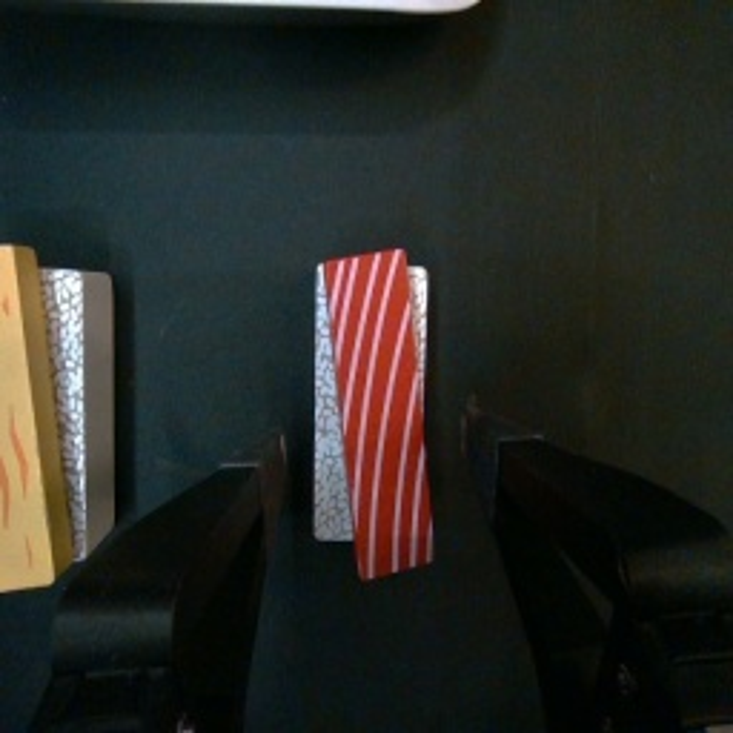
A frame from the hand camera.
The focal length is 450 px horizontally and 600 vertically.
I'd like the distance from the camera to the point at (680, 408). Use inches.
From the lens, the point at (680, 408) is about 5.9 in away.
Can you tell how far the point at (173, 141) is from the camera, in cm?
The estimated depth of the point at (173, 141) from the camera is 12.4 cm.
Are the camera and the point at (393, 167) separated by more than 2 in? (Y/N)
Y
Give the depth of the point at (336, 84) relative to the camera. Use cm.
From the viewpoint of this photo, the point at (336, 84) is 12.8 cm away.
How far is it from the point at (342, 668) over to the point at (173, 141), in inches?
Measured point to point, the point at (342, 668) and the point at (173, 141) are 5.1 in apart.
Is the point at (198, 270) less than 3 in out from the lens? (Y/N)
N
